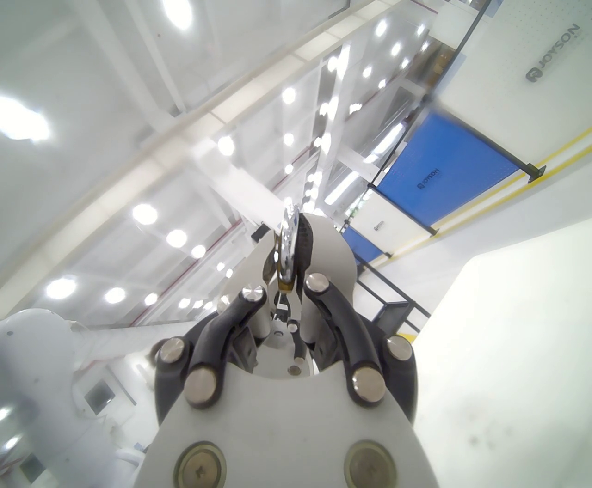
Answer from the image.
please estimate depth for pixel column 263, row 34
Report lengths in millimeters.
It's roughly 3085 mm from the lens.
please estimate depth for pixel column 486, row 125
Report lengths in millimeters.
It's roughly 1730 mm from the lens.
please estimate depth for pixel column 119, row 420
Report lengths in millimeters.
It's roughly 4084 mm from the lens.
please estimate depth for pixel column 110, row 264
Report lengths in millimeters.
It's roughly 3448 mm from the lens.
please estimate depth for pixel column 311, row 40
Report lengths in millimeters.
It's roughly 3373 mm from the lens.
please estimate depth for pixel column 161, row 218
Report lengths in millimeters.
It's roughly 3674 mm from the lens.
